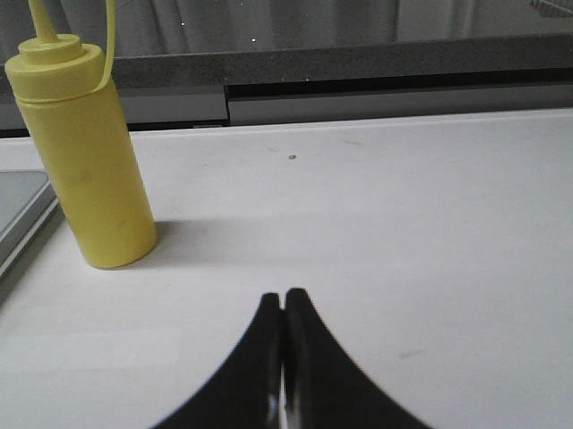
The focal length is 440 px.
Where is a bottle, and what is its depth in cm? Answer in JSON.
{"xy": [85, 152], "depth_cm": 29.4}
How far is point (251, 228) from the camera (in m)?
0.396
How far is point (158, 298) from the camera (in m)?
0.328
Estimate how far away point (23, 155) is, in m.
0.542
